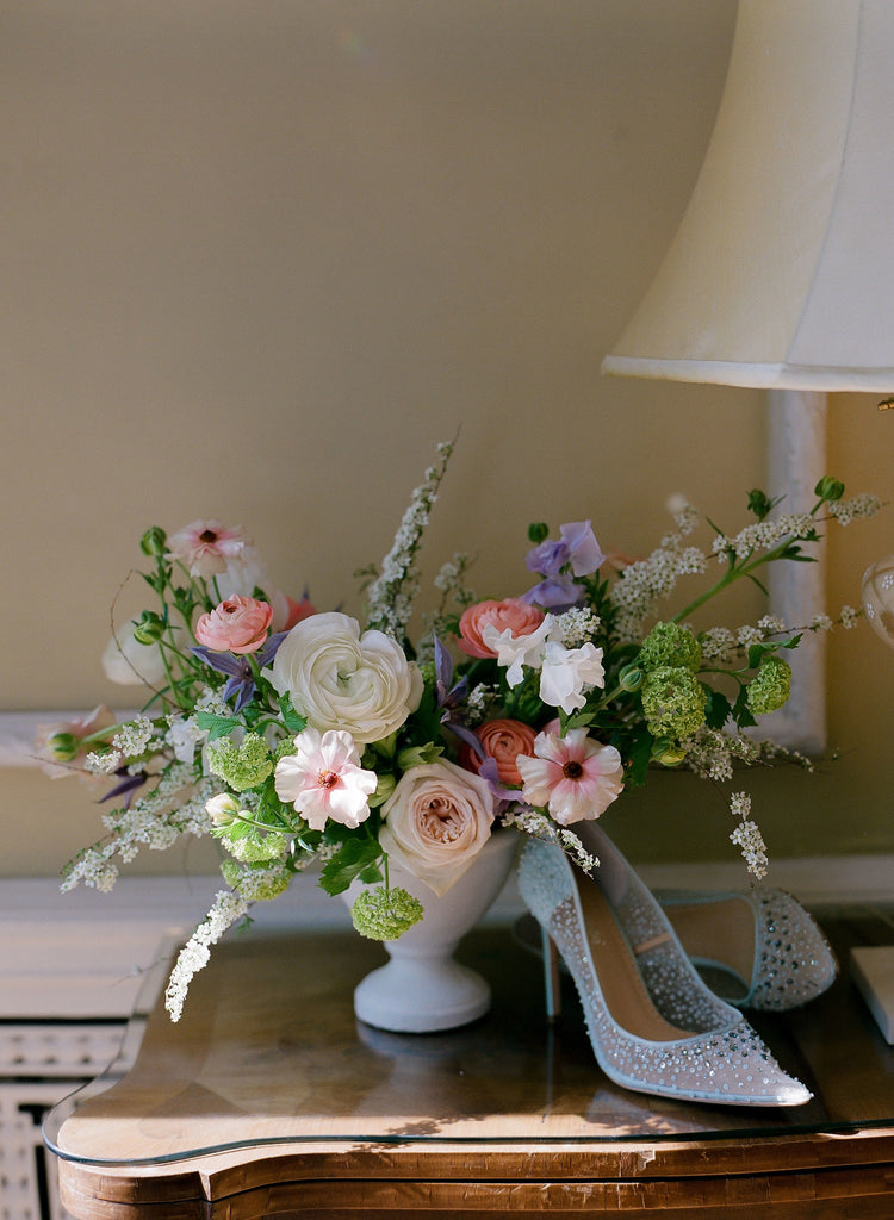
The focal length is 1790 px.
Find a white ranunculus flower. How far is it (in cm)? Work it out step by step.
Pixel: (346, 677)
Endpoints: (280, 645), (414, 710)
Size in pixels = √((414 - 280)² + (710 - 645)²) = 149 px
Real size ≈ 9.0 cm
Depth = focal length · real size / size in pixels = 1790 · 9.0 / 149 = 108.1 cm
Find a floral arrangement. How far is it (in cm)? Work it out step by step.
Pixel: (426, 707)
Endpoints: (53, 767), (852, 621)
Size in pixels = √((852 - 53)² + (767 - 621)²) = 812 px
Real size ≈ 51.4 cm
Depth = focal length · real size / size in pixels = 1790 · 51.4 / 812 = 113.3 cm
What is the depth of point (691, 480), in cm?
139.4
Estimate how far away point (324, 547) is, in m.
1.404
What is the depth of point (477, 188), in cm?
136.6
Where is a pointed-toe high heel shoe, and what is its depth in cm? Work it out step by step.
Pixel: (644, 983)
Endpoints: (529, 842), (742, 1103)
Size in pixels = √((742 - 529)² + (1103 - 842)²) = 337 px
Real size ≈ 22.2 cm
Depth = focal length · real size / size in pixels = 1790 · 22.2 / 337 = 117.9 cm
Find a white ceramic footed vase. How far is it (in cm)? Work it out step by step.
Pixel: (433, 947)
Endpoints: (393, 1029), (501, 829)
Size in pixels = √((501 - 393)² + (1029 - 829)²) = 227 px
Real size ≈ 15.5 cm
Depth = focal length · real size / size in pixels = 1790 · 15.5 / 227 = 122.2 cm
